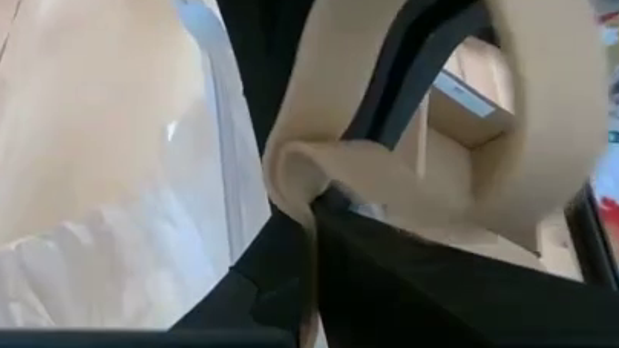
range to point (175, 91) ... 0.272 m.
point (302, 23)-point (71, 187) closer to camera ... Point (302, 23).
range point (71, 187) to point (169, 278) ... 0.062 m.
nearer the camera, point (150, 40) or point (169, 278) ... Point (169, 278).
